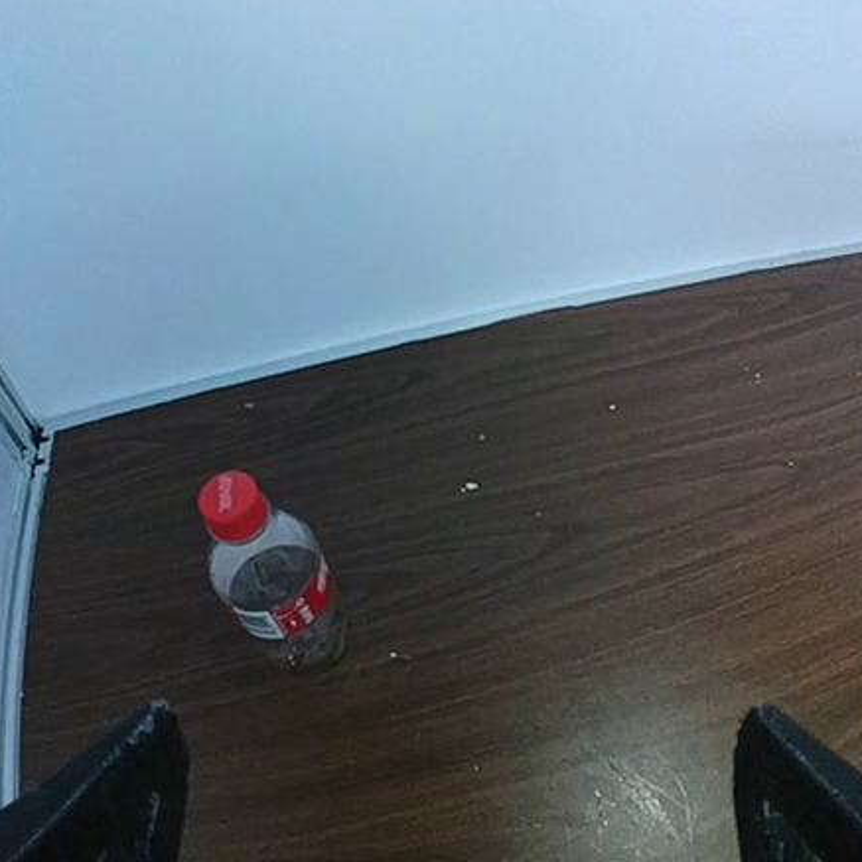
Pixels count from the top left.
If you were aiming the camera, would you swing it left or right to put the small bottle at (x=267, y=565) dead centre?
Answer:
left
Suppose you stand behind the camera facing the same way. Which shoulder, left or right, is the small bottle at (x=267, y=565) closer to?
Answer:
left
